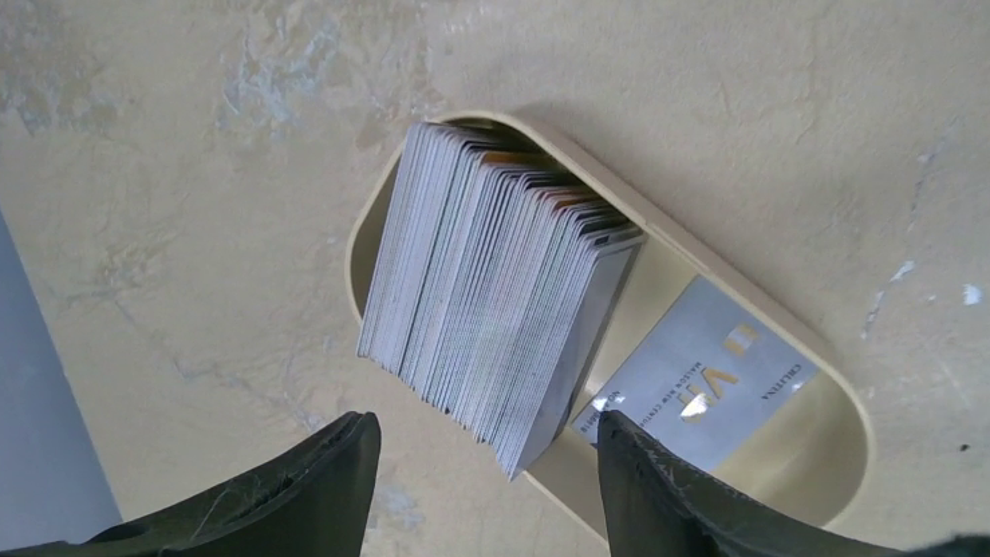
Swiping the grey credit card @ <710, 374> toward the gripper: left or right, from the camera's view?
a. right
b. left
=> b. left
Panning which way, left or right, would bring the grey credit card @ <710, 374> through the centre of the view before it exits?
a. right
b. left
=> a. right
Is the tan dish @ <797, 467> closer to the image's right edge than to its left edge?
a. yes
b. no
=> a. yes
